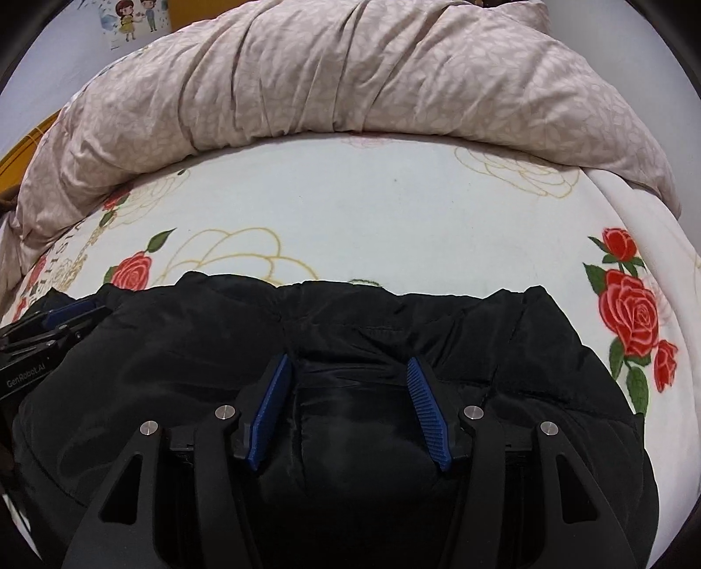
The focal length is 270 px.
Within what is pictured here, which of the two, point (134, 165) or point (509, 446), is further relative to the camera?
point (134, 165)

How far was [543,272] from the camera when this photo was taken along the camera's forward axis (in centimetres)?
17.6

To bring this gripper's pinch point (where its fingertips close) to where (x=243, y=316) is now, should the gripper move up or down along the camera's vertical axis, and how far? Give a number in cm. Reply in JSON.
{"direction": "up", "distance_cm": 2.6}

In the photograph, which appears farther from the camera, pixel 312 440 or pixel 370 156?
pixel 370 156

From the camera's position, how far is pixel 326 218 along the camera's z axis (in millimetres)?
237

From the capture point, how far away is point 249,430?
6.9 cm

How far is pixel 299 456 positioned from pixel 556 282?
0.213 meters

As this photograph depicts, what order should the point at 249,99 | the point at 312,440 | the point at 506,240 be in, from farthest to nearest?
the point at 249,99
the point at 506,240
the point at 312,440

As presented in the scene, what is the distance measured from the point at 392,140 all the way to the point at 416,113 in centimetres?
5.5

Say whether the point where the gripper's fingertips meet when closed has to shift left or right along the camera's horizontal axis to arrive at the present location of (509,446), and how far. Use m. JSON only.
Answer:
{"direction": "right", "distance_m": 0.048}

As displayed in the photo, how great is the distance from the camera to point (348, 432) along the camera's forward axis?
9.9cm

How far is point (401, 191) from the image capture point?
253 millimetres

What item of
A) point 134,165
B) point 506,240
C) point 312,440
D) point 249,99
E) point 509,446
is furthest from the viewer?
point 134,165

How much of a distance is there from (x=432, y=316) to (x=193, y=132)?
1.548 ft

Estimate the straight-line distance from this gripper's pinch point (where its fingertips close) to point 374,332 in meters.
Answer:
0.022

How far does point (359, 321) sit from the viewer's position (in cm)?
13.4

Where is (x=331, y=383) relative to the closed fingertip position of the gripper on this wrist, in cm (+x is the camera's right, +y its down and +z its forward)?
(-0.9, 0.3, -1.2)

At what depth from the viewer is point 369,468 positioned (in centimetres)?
8.8

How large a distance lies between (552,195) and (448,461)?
12.24 inches

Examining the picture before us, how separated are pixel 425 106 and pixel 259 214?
25.6 centimetres

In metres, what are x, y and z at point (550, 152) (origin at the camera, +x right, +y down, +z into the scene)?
(0.267, -0.191, 0.244)

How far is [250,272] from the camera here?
20.5 cm

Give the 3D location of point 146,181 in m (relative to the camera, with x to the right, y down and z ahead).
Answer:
(-0.393, -0.223, 0.380)

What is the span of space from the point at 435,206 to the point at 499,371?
169 mm

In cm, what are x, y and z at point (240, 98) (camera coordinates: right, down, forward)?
(-16.8, -30.9, 31.2)

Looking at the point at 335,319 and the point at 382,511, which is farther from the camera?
the point at 335,319

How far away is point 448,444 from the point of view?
0.215ft
